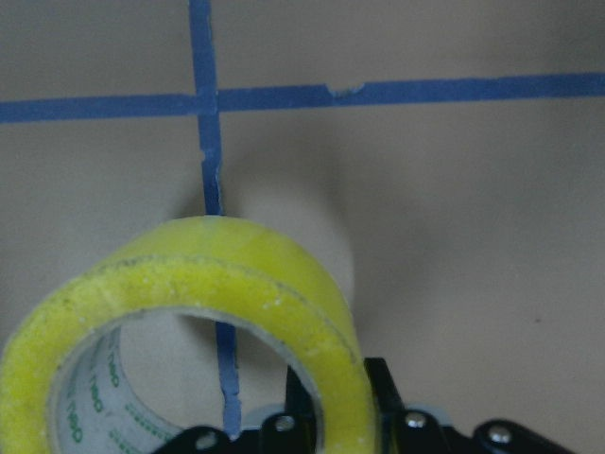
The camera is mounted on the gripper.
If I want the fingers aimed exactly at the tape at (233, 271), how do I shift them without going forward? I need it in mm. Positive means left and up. (30, 50)
